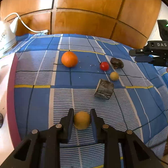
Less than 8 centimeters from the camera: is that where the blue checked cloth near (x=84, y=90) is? No.
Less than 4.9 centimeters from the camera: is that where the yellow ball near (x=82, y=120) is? No.
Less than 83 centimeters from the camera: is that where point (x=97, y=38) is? Yes.
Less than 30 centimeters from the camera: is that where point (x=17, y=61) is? Yes.
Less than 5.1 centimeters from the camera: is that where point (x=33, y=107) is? No.
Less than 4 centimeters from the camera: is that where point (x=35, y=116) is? No.
